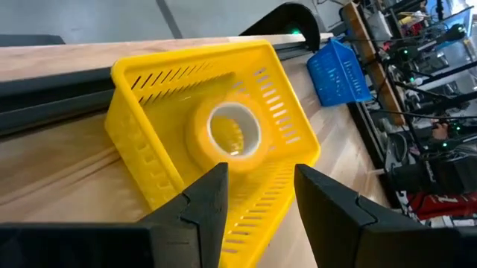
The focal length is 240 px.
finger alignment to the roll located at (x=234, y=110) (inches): left by 0.6 / up by 0.3
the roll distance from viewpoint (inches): 7.7
